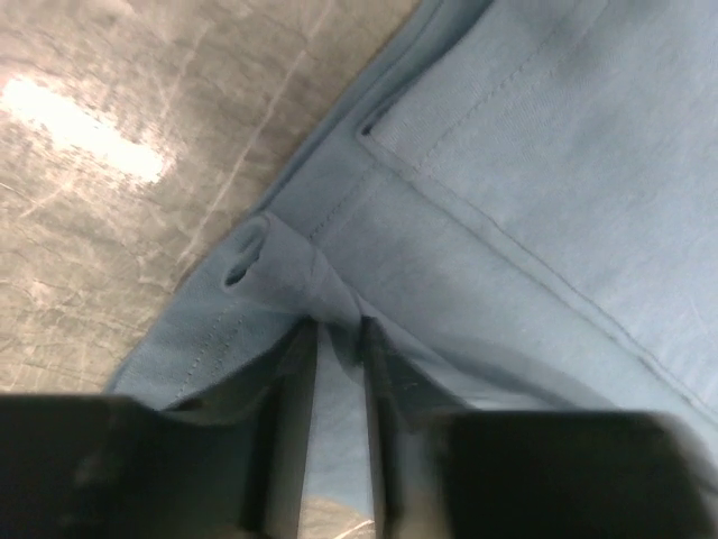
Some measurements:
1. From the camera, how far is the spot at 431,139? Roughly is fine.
129mm
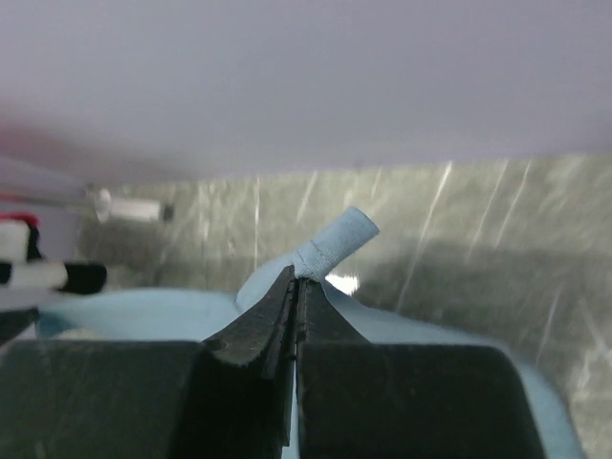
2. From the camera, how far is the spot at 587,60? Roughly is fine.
175mm
